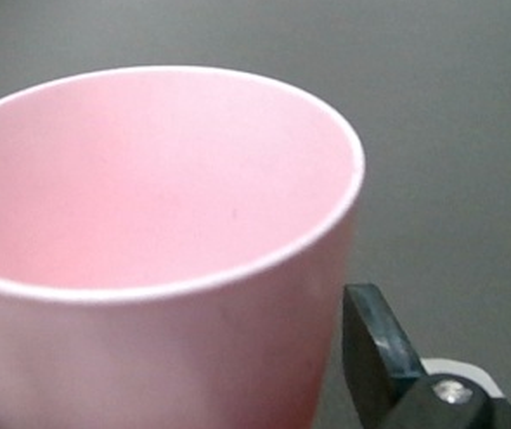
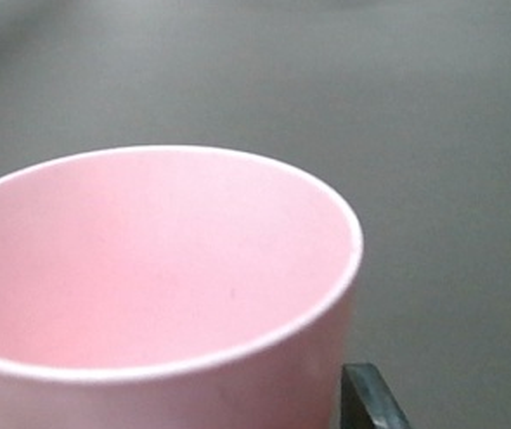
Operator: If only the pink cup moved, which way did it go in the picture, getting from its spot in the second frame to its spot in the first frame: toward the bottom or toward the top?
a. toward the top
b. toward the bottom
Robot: a
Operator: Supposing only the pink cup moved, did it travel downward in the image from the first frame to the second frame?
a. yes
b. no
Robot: a
